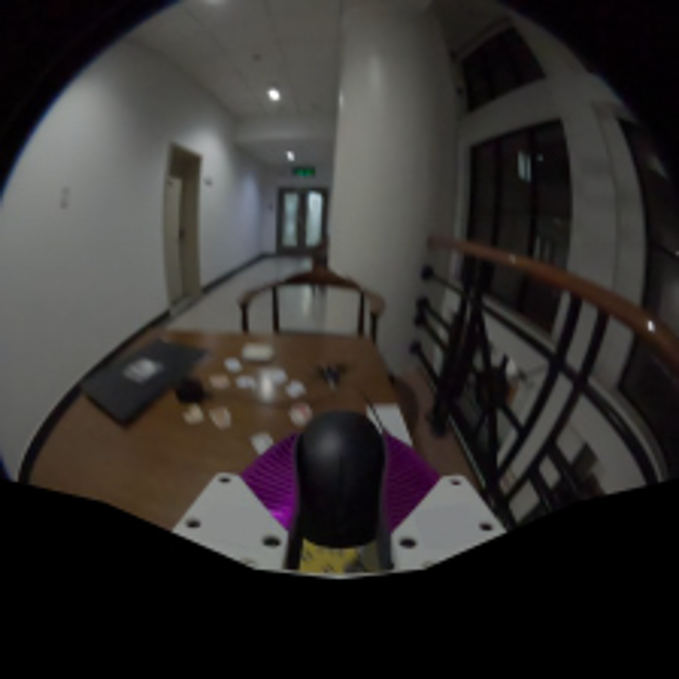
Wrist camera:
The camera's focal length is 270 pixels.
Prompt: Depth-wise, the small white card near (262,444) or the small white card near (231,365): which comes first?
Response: the small white card near (262,444)

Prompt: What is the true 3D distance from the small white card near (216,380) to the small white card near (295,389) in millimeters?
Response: roughly 172 millimeters

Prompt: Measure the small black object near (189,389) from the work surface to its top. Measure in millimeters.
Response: roughly 33 millimeters

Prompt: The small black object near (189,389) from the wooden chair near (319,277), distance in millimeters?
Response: roughly 1044 millimeters

